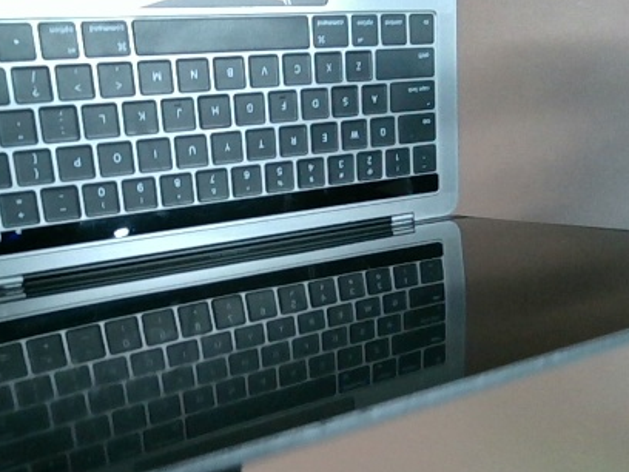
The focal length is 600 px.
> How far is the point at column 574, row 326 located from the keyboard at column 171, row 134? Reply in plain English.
Just about 0.202 m.
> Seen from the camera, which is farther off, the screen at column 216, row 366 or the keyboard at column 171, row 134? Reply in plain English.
The keyboard, I'd say.
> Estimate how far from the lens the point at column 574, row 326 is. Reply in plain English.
About 0.176 m from the camera.
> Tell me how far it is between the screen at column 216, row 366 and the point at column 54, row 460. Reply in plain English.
I get 0.060 m.
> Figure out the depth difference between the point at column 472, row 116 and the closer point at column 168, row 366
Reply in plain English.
by 0.204 m
